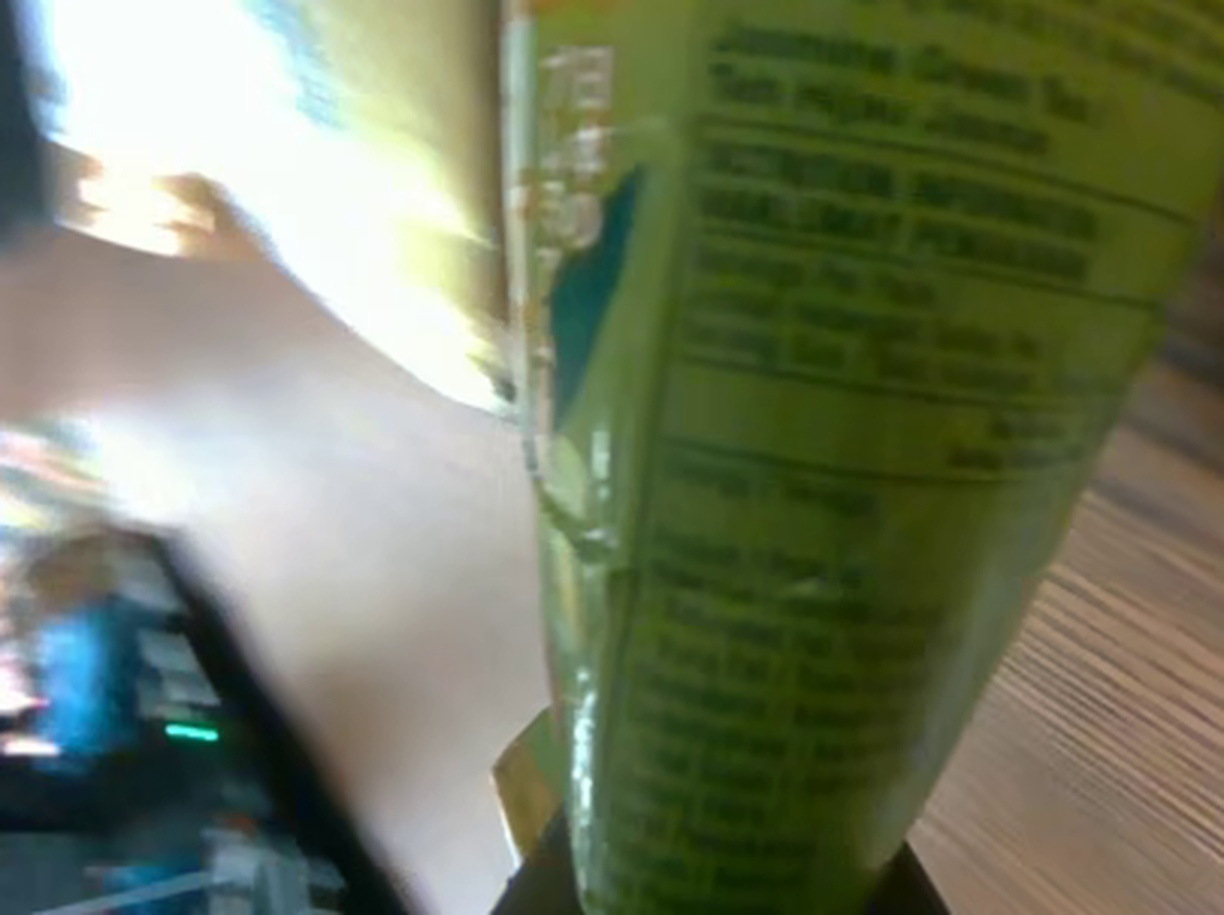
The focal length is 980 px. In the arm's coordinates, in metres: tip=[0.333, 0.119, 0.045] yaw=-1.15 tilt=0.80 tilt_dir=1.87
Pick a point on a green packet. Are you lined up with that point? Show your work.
Green packet: pixel (884, 107)
Where the gripper would land, going straight down: (1036, 595)
Error right in the image: about 0.023 m, after correcting for the viewing angle (in raw pixels, the point is left of the landing spot)
Error up in the image: about 0.064 m
Image right, in the arm's axes = (cos(yaw), sin(yaw)) = (cos(-1.15), sin(-1.15)) = (0.408, -0.913)
Image up, in the arm's axes = (-sin(yaw), cos(yaw)) = (0.913, 0.408)
Move = error right * image right + error up * image up = 0.023 * (0.408, -0.913) + 0.064 * (0.913, 0.408) = (0.068, 0.005) m
New position = tip + move = (0.333, 0.119) + (0.068, 0.005) = (0.401, 0.124) m
Length of the move = sqrt(0.068^2 + 0.005^2) = 0.068 m
Lined up (within 0.02 m)? 0.068 >= 0.02, so no
